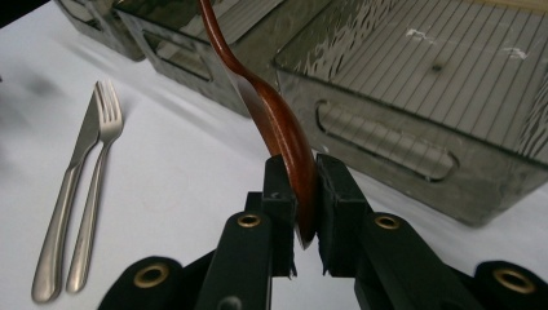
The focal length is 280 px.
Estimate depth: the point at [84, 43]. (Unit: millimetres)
~374 mm
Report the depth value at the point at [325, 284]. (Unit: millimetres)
~170 mm
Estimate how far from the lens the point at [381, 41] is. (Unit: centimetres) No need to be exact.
~28 cm
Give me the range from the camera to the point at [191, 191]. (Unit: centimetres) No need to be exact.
~22 cm
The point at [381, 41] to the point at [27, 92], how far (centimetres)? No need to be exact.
~41 cm
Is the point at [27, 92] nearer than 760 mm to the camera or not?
yes
